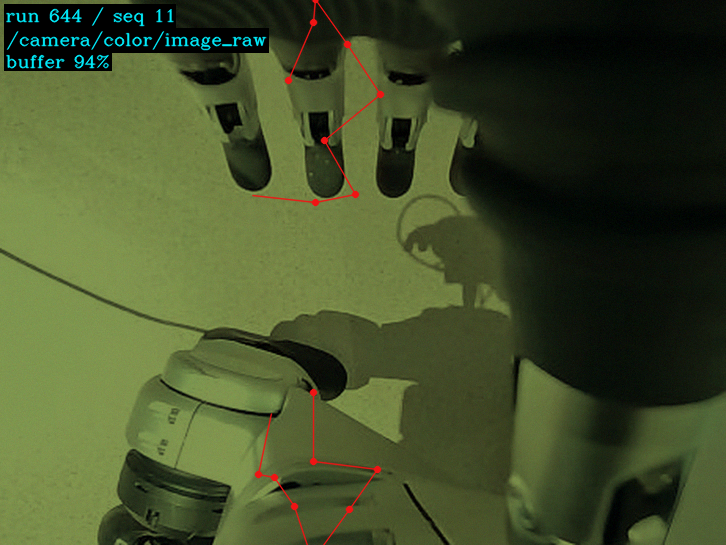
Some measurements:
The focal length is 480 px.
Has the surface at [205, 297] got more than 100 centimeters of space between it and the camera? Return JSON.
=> {"result": false}
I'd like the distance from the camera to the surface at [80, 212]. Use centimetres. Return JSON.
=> {"result_cm": 48.7}
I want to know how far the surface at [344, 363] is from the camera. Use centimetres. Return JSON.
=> {"result_cm": 58.4}
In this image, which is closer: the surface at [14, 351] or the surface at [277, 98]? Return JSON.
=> {"result": "surface at [14, 351]"}
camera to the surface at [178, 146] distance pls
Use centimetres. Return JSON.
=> {"result_cm": 51.5}
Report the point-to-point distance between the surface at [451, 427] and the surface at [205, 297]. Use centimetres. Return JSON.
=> {"result_cm": 34.5}
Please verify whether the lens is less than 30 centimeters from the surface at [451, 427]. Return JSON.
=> {"result": false}
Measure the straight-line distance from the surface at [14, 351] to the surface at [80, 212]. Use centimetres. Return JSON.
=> {"result_cm": 14.9}
